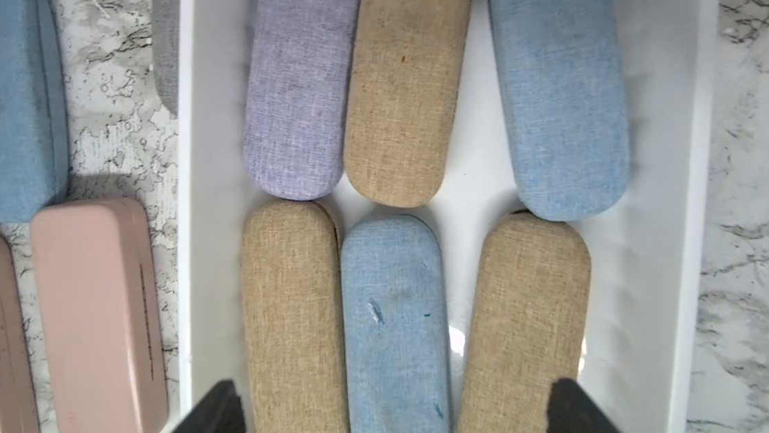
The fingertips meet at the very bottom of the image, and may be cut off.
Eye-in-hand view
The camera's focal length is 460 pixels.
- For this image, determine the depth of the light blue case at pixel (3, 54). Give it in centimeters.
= 30.3
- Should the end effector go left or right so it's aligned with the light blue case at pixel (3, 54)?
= left
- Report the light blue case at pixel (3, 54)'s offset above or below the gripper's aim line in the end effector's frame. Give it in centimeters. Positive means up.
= 0.8
